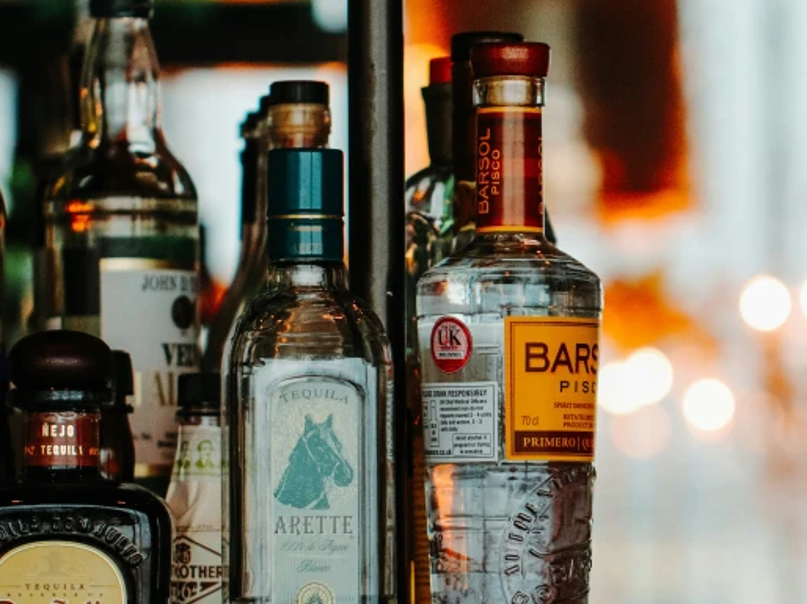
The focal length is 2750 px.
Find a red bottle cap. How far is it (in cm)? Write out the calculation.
Pixel: (511, 60)
Opposite edges: (471, 60), (548, 60)
Size in pixels = 548 − 471 = 77 px
Actual size ≈ 3.6 cm
Depth = focal length × actual size / size in pixels = 2750 × 3.6 / 77 = 128.6 cm
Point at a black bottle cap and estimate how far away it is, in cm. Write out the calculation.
Pixel: (62, 369)
Opposite edges: (10, 367), (112, 371)
Size in pixels = √((112 − 10)² + (371 − 367)²) = 102 px
Actual size ≈ 4.7 cm
Depth = focal length × actual size / size in pixels = 2750 × 4.7 / 102 = 126.7 cm
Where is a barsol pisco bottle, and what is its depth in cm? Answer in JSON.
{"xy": [511, 446], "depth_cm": 125.9}
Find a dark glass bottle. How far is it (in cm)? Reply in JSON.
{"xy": [58, 579], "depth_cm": 125.2}
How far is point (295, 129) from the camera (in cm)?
128.5
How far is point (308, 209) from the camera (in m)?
1.265
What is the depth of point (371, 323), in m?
1.269
